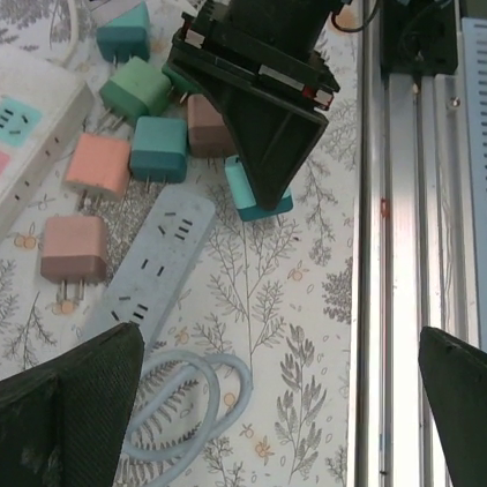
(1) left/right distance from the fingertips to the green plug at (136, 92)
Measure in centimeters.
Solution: 11.5cm left
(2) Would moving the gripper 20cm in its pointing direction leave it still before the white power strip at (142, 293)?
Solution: no
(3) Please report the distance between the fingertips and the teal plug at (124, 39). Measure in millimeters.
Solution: roughly 339mm
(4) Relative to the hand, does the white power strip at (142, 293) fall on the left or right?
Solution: left
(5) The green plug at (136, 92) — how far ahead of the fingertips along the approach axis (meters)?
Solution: roughly 0.263m
